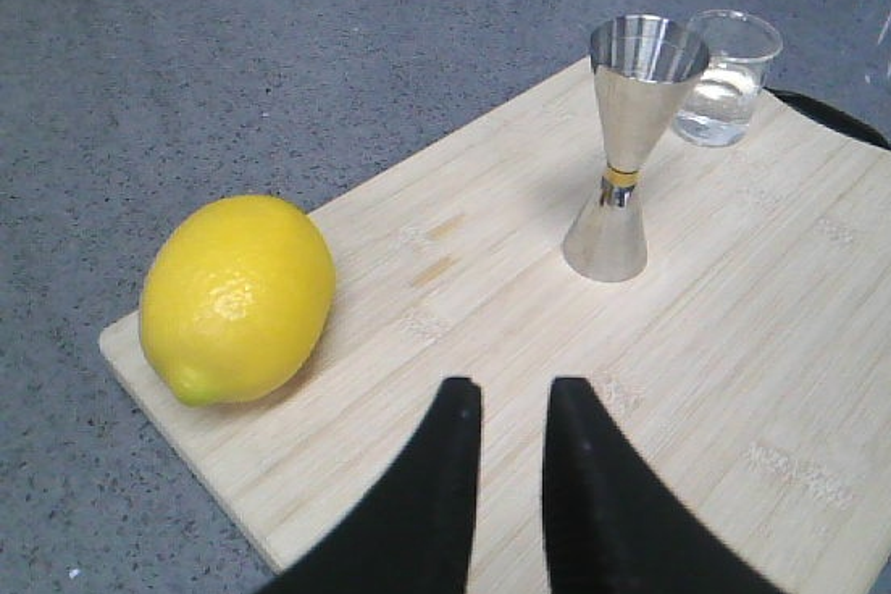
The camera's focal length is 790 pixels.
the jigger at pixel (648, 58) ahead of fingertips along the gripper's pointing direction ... 221 millimetres.
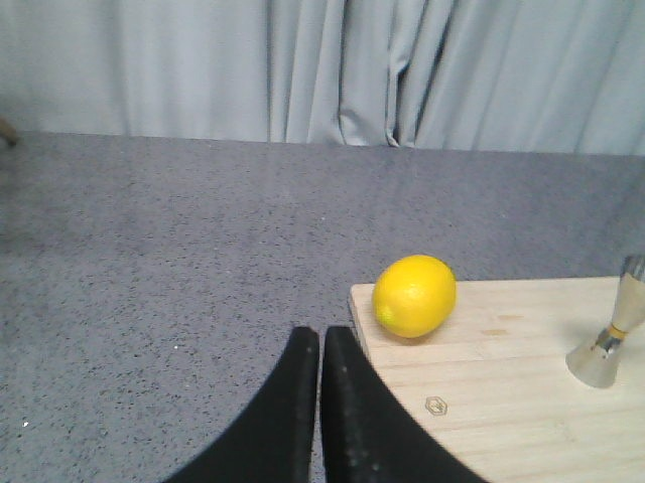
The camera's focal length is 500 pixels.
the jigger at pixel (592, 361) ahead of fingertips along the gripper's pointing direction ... 253 millimetres.
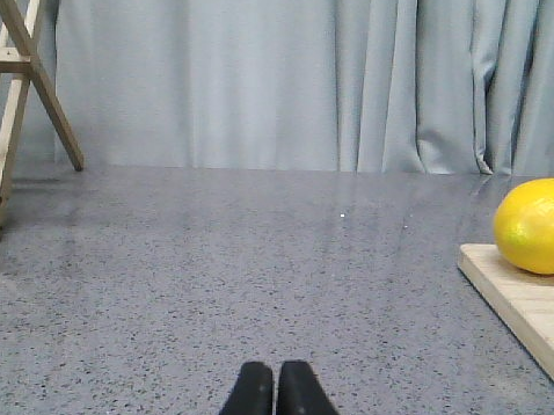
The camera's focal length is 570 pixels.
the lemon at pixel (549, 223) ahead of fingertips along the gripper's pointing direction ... 243 millimetres.
